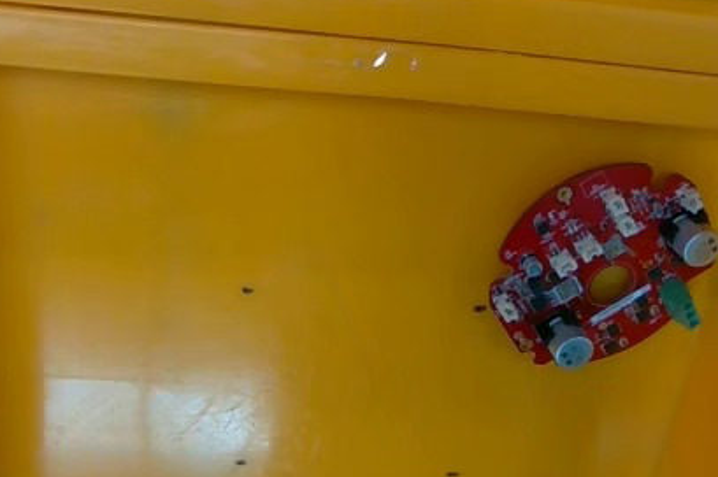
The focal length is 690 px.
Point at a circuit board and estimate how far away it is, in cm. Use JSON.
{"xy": [610, 255], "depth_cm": 26.9}
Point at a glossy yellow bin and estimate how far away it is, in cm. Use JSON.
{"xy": [272, 48], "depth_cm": 18.0}
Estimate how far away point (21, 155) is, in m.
0.248
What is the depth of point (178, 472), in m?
0.303
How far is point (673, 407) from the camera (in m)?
0.313
